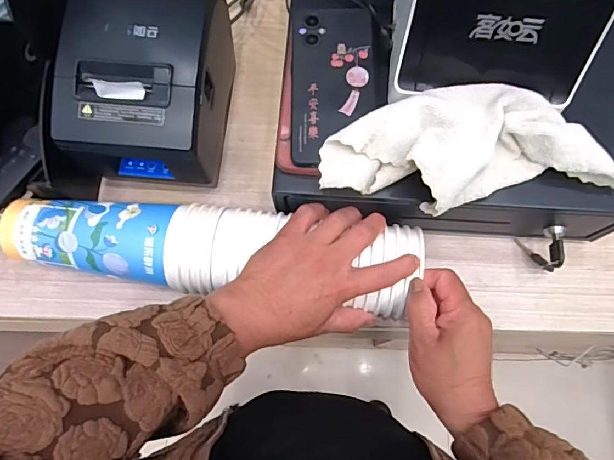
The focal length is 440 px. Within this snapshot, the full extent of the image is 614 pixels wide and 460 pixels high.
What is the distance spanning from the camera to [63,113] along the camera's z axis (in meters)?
0.391

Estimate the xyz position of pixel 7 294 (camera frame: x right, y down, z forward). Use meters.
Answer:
(-0.307, 0.067, 0.462)

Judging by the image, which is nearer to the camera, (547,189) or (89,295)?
(547,189)

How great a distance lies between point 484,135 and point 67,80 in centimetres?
35.6

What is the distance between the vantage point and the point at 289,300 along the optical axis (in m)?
0.340

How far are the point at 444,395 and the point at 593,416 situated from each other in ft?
4.158

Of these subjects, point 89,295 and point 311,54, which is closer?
point 311,54

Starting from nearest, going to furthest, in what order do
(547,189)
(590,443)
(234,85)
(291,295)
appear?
(291,295), (547,189), (234,85), (590,443)

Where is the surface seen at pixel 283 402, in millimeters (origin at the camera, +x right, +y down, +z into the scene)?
(-21, 159, 402)

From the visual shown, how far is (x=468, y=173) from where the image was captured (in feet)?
1.109

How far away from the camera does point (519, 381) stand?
1240 mm

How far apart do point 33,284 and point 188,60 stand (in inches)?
11.17

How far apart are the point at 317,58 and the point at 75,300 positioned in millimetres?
345

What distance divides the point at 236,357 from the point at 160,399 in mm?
57

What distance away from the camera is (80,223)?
1.308 feet

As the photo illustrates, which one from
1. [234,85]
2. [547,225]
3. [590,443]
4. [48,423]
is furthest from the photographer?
[590,443]

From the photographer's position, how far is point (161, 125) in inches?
15.26

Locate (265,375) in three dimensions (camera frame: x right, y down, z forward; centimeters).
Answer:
(-12.0, 43.1, 129.0)

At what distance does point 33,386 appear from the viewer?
0.259 metres

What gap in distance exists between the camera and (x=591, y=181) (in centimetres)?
37.9

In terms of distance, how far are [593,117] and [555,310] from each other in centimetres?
19.8

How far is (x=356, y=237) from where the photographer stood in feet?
1.166

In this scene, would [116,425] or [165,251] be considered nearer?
[116,425]
